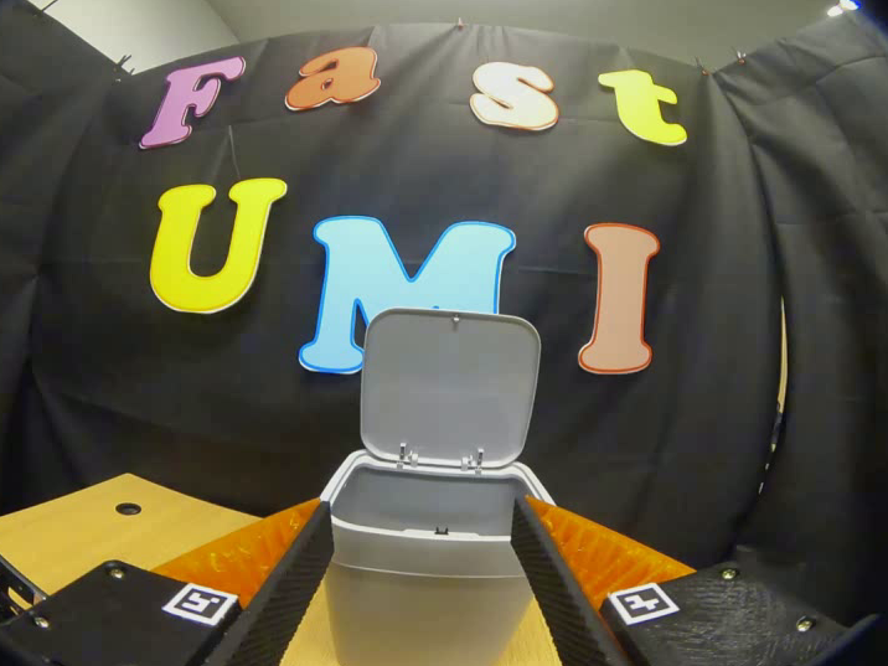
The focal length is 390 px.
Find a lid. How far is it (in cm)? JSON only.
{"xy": [449, 359], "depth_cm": 41.8}
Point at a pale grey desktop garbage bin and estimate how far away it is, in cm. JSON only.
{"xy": [427, 588], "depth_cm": 23.6}
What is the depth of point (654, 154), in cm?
63.1
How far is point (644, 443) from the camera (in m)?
0.650
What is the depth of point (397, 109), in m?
0.674
